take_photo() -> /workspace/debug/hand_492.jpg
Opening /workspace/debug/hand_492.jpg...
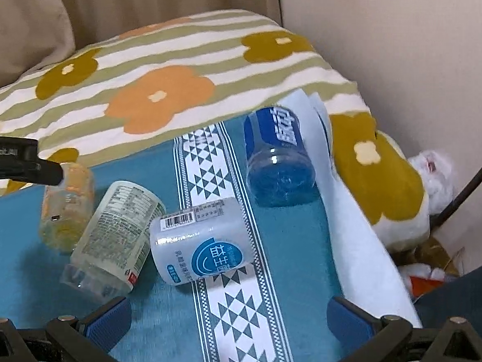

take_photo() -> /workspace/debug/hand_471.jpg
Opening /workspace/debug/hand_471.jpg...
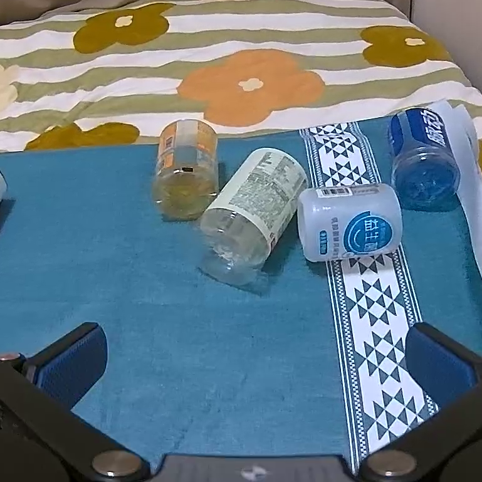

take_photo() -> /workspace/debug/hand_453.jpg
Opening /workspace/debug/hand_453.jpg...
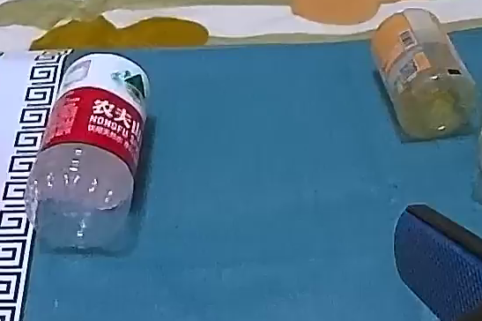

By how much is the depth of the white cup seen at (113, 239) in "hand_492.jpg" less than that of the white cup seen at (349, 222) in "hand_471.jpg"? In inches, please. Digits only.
4.4
